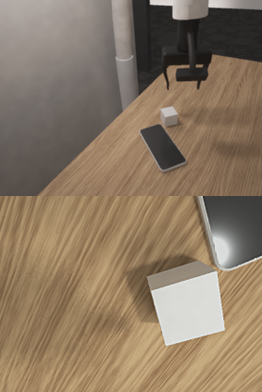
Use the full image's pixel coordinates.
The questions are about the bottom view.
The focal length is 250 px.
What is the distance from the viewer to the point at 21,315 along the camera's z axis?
7.79 inches

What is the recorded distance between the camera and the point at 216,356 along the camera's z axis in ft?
0.69

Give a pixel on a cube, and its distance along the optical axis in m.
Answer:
[187,302], 0.155 m

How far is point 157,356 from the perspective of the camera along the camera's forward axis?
21.0 centimetres

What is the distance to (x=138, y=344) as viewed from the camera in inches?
8.14

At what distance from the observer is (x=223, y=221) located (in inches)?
6.88
